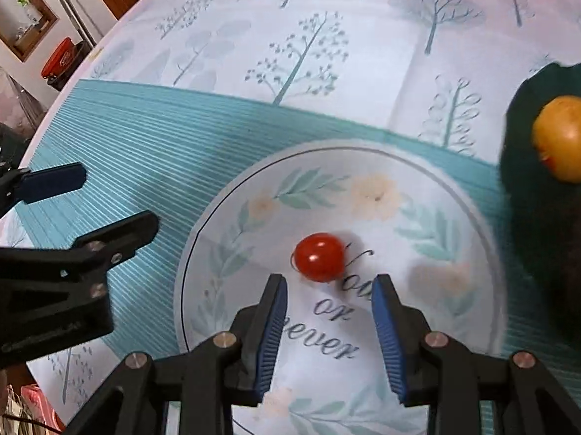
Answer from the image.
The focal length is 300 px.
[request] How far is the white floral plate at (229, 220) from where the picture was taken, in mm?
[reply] 187
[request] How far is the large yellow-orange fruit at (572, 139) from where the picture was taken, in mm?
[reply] 121
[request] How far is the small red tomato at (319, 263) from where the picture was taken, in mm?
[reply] 147
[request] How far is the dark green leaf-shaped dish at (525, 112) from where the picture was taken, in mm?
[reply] 156
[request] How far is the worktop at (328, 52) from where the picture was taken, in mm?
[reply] 230
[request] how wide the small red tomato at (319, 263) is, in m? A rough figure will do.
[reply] 0.03
